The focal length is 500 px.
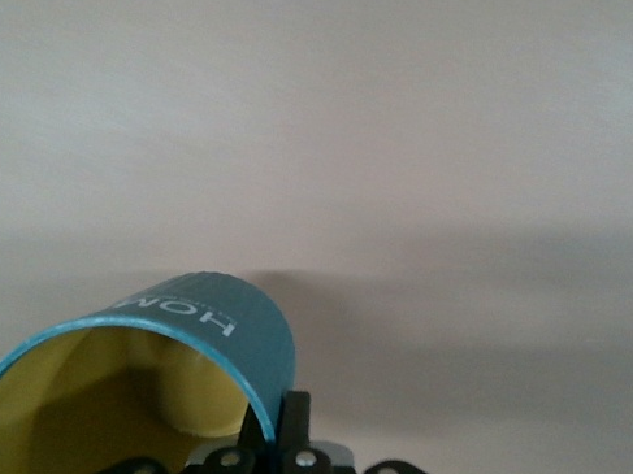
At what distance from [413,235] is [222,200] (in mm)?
101

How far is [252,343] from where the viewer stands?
152 mm

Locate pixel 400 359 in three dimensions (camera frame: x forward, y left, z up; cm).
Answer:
(26.9, -4.5, -6.5)

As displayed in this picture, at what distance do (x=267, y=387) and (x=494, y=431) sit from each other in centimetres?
18.4

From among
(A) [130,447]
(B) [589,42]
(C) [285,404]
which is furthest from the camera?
(B) [589,42]

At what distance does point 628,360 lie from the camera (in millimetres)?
263

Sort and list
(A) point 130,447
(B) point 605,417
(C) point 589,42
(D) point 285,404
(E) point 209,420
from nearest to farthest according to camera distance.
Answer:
1. (D) point 285,404
2. (A) point 130,447
3. (E) point 209,420
4. (C) point 589,42
5. (B) point 605,417

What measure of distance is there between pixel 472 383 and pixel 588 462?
79mm

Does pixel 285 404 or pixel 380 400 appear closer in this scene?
pixel 285 404

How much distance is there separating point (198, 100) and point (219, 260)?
83 mm

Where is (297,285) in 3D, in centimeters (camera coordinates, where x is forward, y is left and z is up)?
(26.6, 1.0, -2.5)

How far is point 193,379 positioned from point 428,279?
0.416 feet

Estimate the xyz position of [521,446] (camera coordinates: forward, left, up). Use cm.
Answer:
(27.2, -11.2, -11.4)

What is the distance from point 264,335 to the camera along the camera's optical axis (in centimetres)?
16.6

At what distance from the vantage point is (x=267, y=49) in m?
0.251

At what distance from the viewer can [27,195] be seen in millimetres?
267

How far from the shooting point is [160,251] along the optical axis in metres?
0.268

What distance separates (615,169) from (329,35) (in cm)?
15.8

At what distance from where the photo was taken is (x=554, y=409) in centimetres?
26.9

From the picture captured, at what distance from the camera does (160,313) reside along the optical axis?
0.136m

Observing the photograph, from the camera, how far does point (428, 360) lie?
0.268 metres

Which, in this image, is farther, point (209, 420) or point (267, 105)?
point (267, 105)
